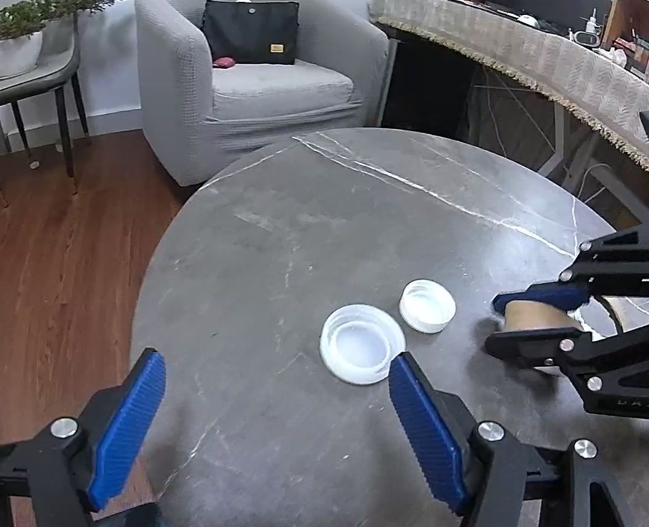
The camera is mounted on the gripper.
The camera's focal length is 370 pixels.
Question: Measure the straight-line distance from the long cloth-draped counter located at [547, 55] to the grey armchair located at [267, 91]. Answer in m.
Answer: About 0.798 m, straight-line.

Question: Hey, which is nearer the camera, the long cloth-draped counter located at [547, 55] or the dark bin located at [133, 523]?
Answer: The dark bin is nearer.

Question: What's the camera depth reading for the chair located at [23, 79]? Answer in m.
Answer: It's roughly 0.717 m from the lens.

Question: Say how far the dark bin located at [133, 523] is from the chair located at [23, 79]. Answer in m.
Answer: Around 1.180 m, point to point.

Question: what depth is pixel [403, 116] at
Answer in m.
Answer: Its depth is about 1.554 m.

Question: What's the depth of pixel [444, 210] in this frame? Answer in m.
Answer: Maybe 0.284 m.

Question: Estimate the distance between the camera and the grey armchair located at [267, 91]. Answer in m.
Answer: About 0.894 m from the camera.

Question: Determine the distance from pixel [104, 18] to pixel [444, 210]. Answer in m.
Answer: roughly 1.498 m

